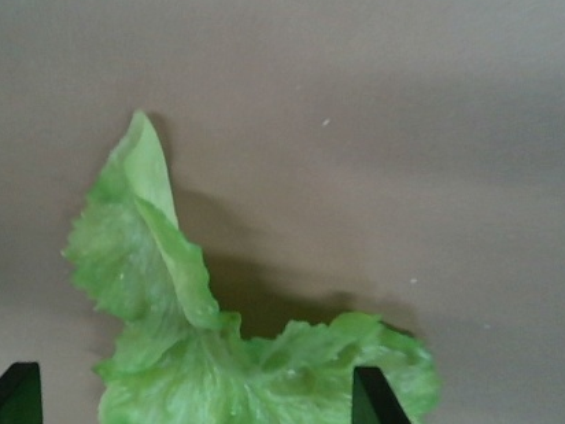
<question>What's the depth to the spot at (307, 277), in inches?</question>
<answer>7 in</answer>
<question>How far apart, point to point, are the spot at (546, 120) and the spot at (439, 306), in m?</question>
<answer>0.07 m</answer>
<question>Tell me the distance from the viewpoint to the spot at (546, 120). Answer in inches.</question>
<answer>6 in</answer>
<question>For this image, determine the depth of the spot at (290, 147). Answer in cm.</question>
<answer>17 cm</answer>
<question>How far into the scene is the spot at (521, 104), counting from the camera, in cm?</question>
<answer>16 cm</answer>
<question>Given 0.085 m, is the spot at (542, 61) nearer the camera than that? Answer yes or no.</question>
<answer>No</answer>
